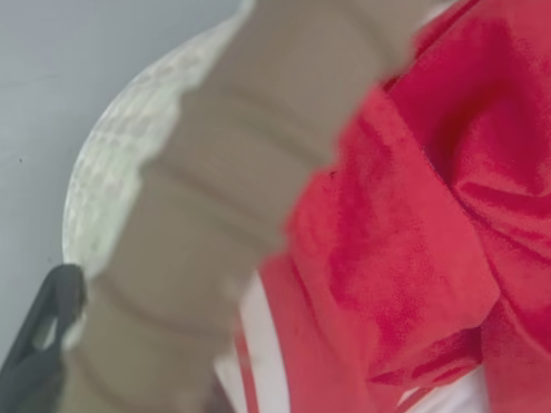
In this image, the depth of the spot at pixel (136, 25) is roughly 0.434 m.
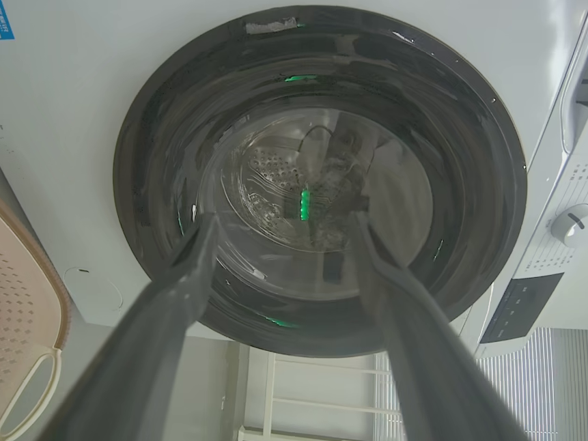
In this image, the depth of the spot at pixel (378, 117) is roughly 0.363 m.
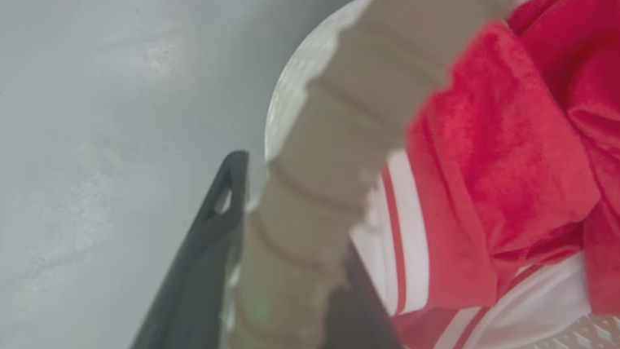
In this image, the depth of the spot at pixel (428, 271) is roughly 0.188 m.
